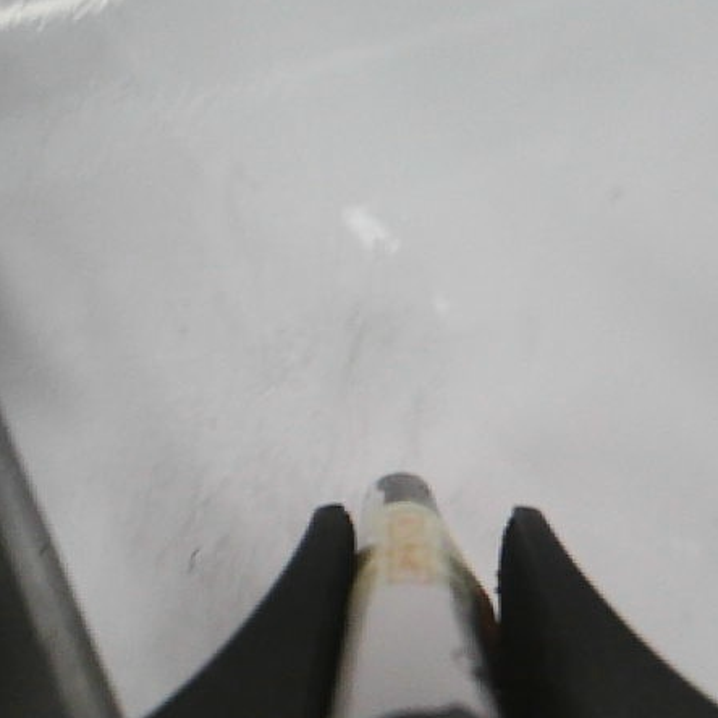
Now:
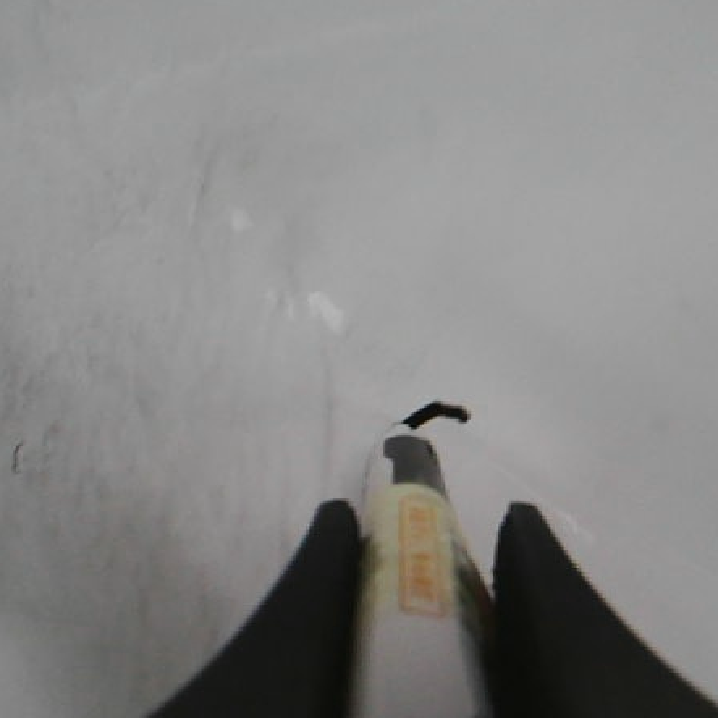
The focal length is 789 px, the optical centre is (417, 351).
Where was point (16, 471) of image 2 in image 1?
[193, 571]
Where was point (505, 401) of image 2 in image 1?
hidden
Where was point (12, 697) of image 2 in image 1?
out of view
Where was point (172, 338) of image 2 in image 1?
[320, 480]
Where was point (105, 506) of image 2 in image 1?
hidden
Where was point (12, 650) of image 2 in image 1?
hidden
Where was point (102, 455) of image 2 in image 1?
[260, 569]
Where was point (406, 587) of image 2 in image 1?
moved
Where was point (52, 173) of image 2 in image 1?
[235, 327]
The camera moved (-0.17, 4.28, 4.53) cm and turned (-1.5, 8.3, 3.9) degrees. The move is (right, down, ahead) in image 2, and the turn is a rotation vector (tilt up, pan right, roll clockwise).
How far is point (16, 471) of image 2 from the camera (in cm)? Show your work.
Match in image 1: (193, 571)
Lens distortion: small
Corrected for the turn = (193, 571) rotated by (1.5, -8.3, -3.9) degrees = (81, 579)
Shift in y = 579 - 471 = 108 px
Pixels from centre = 579 - 351 = 228 px
Depth = (focal length * move down - pixels from centre * move ahead) / shift = (789 * 4.28 - 228 * 4.53) / 108 = (3376.92 - 1032.84) / 108 = 2344.08 / 108 = 21.7 cm
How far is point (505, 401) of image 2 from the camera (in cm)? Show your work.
Match in image 1: hidden, so can't triangulate
Estimated depth: about 17.7 cm
